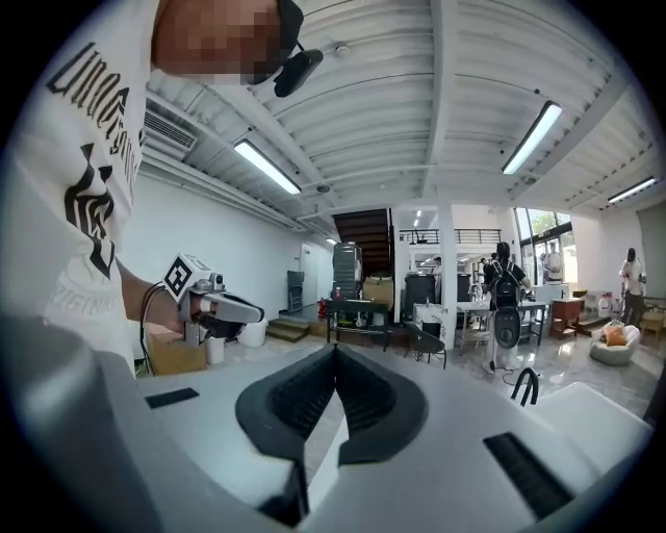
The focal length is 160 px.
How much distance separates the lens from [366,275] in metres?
4.232

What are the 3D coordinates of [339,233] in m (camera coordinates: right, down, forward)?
(0.109, -0.868, 3.965)

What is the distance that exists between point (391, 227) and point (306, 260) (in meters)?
2.783

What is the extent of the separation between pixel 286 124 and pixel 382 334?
3125 millimetres

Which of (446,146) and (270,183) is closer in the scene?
(446,146)

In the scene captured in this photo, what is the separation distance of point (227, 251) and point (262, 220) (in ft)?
3.684

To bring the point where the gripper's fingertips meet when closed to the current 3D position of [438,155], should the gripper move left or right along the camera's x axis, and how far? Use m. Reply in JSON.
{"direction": "right", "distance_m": 1.258}

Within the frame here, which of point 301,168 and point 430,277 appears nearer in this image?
point 301,168

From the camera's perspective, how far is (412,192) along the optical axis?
258.2cm

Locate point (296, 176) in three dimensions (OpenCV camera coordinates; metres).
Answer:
(-0.644, -1.490, 2.324)

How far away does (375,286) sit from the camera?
279.0 cm

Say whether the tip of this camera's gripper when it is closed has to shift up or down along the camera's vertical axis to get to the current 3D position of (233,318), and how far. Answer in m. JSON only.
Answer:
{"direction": "down", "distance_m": 0.032}

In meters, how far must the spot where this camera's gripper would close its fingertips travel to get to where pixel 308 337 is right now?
3.230

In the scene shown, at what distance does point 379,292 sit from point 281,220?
2524 mm

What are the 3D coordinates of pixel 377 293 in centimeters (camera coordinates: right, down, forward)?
(75.2, 45.8, 277.0)

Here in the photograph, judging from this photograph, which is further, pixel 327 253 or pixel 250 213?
pixel 327 253

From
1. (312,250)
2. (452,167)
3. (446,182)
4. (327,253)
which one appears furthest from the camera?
(327,253)

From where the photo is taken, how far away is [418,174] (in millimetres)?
2159

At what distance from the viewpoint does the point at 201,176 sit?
1.566m

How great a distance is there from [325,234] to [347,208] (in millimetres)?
1656

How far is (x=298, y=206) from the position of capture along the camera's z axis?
134.68 inches

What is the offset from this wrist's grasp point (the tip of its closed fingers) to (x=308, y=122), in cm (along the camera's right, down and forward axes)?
(-28.9, -165.3, 125.1)

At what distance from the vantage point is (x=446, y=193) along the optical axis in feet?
7.737

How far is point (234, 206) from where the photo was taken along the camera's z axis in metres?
2.457

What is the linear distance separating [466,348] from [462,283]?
3.777 feet

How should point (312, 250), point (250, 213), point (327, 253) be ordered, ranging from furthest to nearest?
point (327, 253)
point (312, 250)
point (250, 213)

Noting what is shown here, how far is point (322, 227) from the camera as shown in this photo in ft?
14.040
